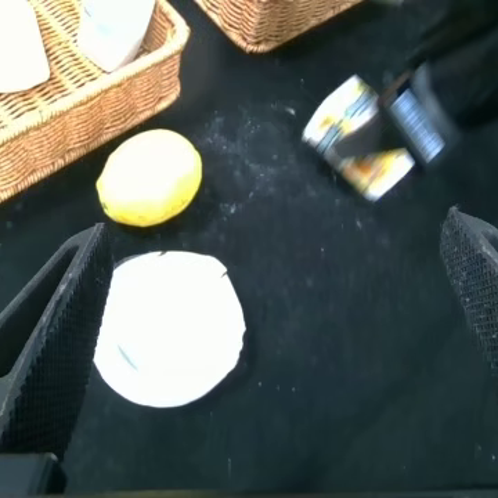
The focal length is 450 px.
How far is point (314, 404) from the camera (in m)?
0.319
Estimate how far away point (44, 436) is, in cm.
7.9
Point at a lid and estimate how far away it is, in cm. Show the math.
Location: (169, 329)
Edges: (157, 407), (188, 252)
Size in pixels = √((188 − 157)² + (407 − 252)²) = 158 px
True size ≈ 10.6 cm
Depth = focal length × true size / size in pixels = 450 × 10.6 / 158 = 30.2 cm
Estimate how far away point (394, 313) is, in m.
0.361
